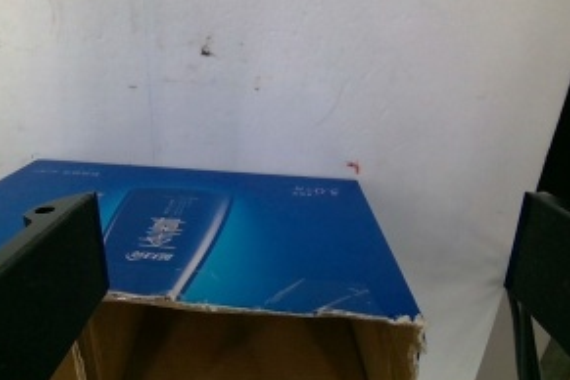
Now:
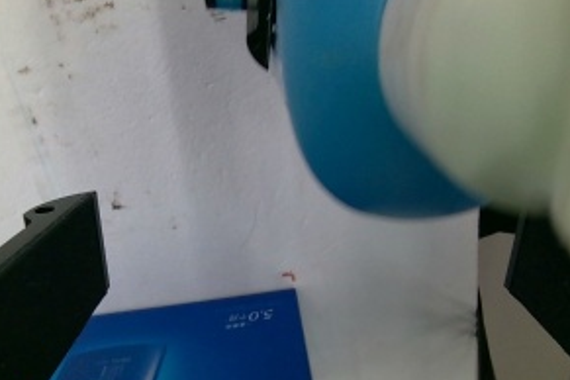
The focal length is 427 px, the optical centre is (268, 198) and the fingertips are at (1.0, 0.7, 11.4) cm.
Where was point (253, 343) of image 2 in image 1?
[319, 211]
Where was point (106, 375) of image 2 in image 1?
[175, 205]
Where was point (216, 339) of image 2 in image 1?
[283, 201]
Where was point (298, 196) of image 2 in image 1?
[386, 84]
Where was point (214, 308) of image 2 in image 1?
[278, 180]
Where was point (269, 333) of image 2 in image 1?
[335, 206]
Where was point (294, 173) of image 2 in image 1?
[390, 58]
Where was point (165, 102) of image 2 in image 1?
out of view
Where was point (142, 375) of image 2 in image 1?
[211, 212]
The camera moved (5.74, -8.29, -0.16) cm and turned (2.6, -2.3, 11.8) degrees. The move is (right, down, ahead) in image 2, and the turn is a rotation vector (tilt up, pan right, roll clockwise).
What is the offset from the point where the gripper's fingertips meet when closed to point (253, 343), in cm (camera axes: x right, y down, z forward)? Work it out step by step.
In image 1: (319, 211)
Lens distortion: small
With the camera's turn undone = (319, 211) rotated by (-2.6, 2.3, -11.8) degrees = (340, 218)
Shift in y = 218 - 343 = -125 px
Pixels from centre = 218 - 198 = 20 px
Depth = (focal length * move down - pixels from centre * move ahead) / shift = (427 * (-8.29) - 20 * (-0.16)) / (-125) = (-3539.83 - (-3.2)) / (-125) = -3536.63 / (-125) = 28.3 cm
Right of the camera = (x - centre x) * depth / focal length = (253 - 268) * 28.3 / 427 = -1.0 cm
Down from the camera = (y - centre y) * depth / focal length = (343 - 198) * 28.3 / 427 = 9.6 cm
From the fingertips = (right, down, depth) - fingertips = (-1.0, 9.6, 28.3) - (1.0, 0.7, 11.4) = (-2.0, 8.9, 16.9) cm
Between the fingers? no
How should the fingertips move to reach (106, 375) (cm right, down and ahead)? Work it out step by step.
In image 1: (175, 205)
Lens distortion: small
With the camera's turn undone = (175, 205) rotated by (-2.6, 2.3, -11.8) degrees = (198, 241)
Shift in y = 241 - 375 = -134 px
Pixels from centre = 241 - 198 = 43 px
Depth = (focal length * move down - pixels from centre * move ahead) / shift = (427 * (-8.29) - 43 * (-0.16)) / (-134) = (-3539.83 - (-6.88)) / (-134) = -3532.95 / (-134) = 26.4 cm
Right of the camera: about -10.1 cm
Down from the camera: about 11.0 cm
From the fingertips = (right, down, depth) - fingertips = (-10.1, 11.0, 26.4) - (1.0, 0.7, 11.4) = (-11.1, 10.3, 15.0) cm
Between the fingers? no
